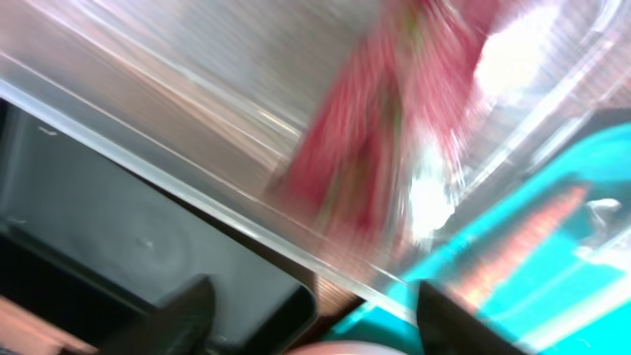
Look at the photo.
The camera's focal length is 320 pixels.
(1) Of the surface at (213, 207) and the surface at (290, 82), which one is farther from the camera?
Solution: surface at (213, 207)
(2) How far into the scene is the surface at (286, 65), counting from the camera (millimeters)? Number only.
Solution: 189
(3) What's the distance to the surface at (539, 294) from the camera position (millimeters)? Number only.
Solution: 217
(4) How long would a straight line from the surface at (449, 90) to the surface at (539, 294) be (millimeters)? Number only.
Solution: 155
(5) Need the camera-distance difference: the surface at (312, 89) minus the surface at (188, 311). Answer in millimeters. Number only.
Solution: 116
